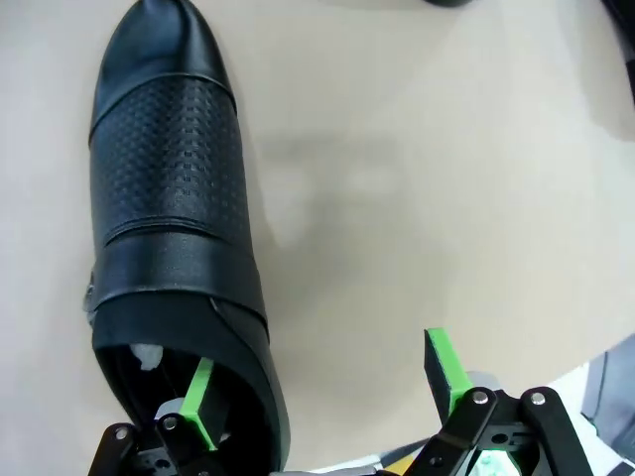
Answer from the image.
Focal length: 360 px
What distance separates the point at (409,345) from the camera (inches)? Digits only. 9.1
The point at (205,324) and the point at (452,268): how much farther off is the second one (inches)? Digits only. 4.3
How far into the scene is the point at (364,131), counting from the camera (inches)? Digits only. 8.0
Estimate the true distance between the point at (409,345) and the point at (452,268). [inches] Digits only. 2.3
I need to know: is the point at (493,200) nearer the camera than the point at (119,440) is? No
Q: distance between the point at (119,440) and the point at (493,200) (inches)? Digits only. 9.5
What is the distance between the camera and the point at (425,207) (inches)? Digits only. 8.5
